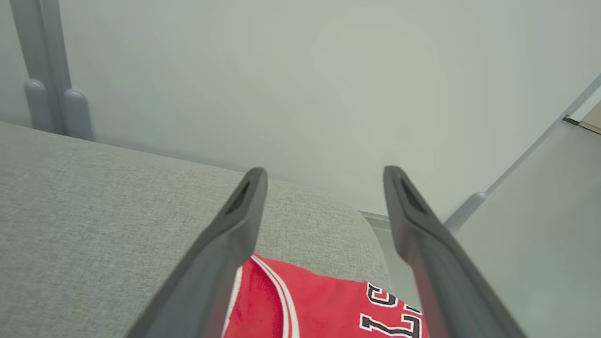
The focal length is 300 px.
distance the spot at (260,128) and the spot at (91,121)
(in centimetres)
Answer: 33.3
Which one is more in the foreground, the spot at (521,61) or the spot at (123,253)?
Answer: spot at (123,253)
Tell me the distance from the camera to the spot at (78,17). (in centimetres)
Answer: 46.1
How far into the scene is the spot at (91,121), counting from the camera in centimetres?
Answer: 59.1
